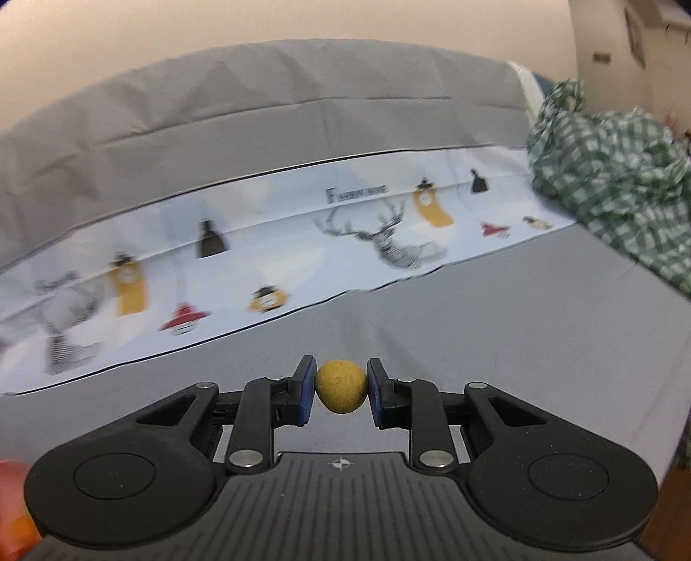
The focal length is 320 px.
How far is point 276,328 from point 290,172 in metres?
0.313

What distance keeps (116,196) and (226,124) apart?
0.236 m

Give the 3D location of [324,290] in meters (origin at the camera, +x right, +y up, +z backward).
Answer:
(-0.029, -0.002, -0.488)

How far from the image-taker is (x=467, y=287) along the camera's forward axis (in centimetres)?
46.1

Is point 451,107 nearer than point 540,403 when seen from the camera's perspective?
No

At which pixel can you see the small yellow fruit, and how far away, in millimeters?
[340,391], 121 millimeters

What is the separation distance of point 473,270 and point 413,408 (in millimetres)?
469

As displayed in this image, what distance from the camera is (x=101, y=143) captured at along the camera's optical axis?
403 millimetres

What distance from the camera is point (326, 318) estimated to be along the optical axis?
16.81 inches

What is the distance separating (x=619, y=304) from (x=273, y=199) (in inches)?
25.22

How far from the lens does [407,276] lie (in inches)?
19.82

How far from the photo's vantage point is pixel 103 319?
450 mm

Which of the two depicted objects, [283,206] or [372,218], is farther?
[372,218]

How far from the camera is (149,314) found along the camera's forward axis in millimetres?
467

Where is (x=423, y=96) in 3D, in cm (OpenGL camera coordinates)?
(18.5, 45.0, -64.3)

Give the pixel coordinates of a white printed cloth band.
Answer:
(277, 242)

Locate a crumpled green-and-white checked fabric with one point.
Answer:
(613, 181)

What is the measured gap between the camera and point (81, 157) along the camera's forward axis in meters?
0.389

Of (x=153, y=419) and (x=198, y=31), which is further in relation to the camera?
(x=198, y=31)

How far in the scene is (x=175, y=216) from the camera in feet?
1.660
